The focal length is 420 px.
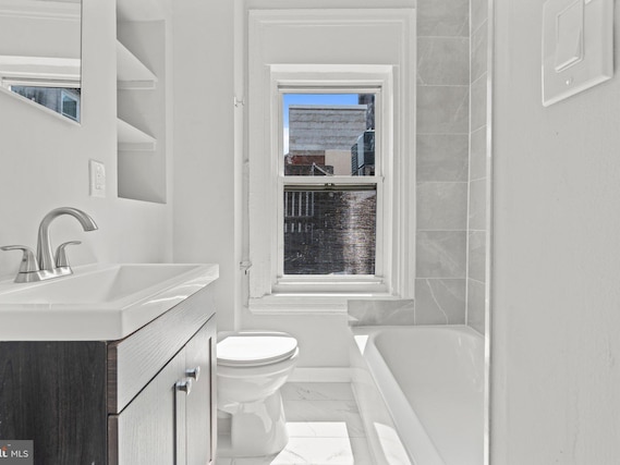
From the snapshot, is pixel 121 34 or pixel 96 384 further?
pixel 121 34

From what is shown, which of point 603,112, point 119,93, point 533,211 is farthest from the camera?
point 119,93

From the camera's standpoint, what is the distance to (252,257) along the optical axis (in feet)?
8.32

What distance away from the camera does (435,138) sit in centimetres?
244

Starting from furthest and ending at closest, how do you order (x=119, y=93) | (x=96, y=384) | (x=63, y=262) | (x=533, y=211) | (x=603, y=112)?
(x=119, y=93)
(x=63, y=262)
(x=96, y=384)
(x=533, y=211)
(x=603, y=112)

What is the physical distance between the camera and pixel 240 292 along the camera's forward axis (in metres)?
2.49

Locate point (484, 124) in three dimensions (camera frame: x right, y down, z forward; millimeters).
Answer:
(915, -567, 2206)

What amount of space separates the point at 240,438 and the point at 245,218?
4.04 ft

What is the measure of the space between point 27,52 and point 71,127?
0.83 ft

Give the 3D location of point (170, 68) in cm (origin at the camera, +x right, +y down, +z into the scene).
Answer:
(-77, -91, 230)

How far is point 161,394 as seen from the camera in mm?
892

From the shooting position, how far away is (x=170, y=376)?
958 millimetres

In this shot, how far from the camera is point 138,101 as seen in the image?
220cm

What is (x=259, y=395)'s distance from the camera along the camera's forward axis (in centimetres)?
175

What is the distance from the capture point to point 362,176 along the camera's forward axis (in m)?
2.66

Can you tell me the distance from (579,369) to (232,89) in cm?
225

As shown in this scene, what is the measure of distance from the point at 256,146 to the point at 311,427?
159cm

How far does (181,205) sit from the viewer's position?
2353 millimetres

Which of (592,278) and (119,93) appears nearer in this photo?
(592,278)

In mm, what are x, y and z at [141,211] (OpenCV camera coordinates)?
(-787, -97, 1942)

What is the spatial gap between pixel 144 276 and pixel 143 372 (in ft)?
2.14

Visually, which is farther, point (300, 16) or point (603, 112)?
point (300, 16)

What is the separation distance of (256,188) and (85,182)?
3.92 ft
